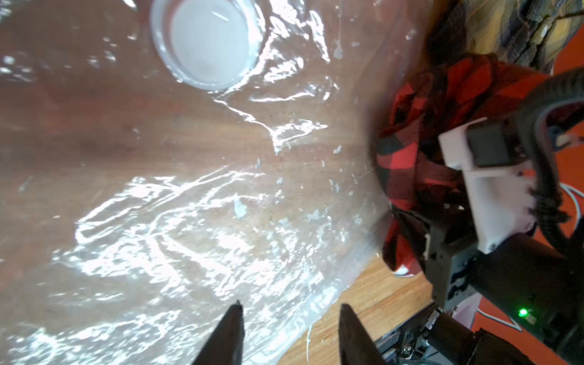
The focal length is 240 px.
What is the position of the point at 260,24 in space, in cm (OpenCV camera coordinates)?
(-2.0, -9.5, 15.3)

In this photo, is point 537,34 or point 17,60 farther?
point 537,34

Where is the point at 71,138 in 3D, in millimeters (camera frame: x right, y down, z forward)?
(-109, -20, 115)

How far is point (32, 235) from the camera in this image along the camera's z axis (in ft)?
0.380

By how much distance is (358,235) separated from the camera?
27.3cm

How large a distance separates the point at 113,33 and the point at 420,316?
1.776ft

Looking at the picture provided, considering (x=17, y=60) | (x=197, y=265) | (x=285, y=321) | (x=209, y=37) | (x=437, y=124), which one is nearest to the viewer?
(x=17, y=60)

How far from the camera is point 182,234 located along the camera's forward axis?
0.519ft

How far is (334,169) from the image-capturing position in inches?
8.82

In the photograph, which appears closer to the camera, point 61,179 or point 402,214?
point 61,179

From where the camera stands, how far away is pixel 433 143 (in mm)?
212

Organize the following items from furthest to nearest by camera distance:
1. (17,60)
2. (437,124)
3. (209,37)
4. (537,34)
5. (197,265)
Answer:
1. (537,34)
2. (437,124)
3. (197,265)
4. (209,37)
5. (17,60)

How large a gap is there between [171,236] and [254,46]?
0.419 feet

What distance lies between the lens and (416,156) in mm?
207

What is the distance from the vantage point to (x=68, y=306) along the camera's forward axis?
132 millimetres

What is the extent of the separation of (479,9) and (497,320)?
0.731m

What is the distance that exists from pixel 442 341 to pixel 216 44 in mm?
546

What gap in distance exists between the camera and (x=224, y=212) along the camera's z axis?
0.564ft

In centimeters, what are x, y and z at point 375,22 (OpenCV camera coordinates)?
(7.3, -13.0, 20.9)

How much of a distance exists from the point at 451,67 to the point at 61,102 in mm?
270

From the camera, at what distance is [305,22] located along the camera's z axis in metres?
0.170

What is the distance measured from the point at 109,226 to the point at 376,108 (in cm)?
23.2

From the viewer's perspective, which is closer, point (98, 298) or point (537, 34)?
point (98, 298)
